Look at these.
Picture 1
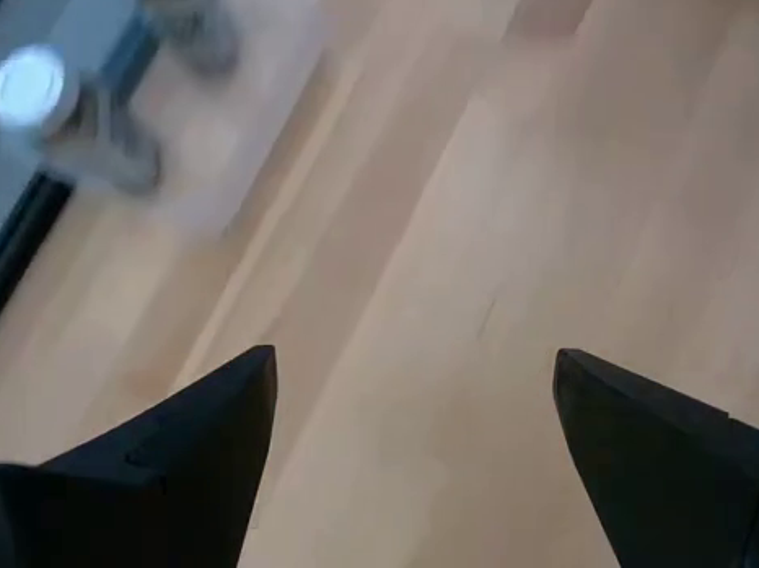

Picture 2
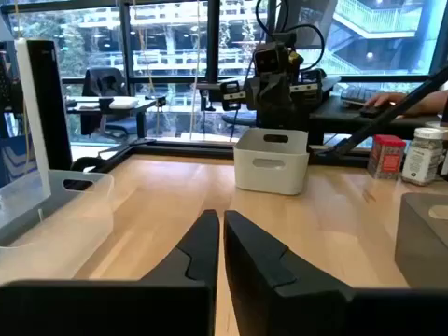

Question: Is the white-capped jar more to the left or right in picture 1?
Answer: Left.

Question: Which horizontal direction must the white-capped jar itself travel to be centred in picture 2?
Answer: Left.

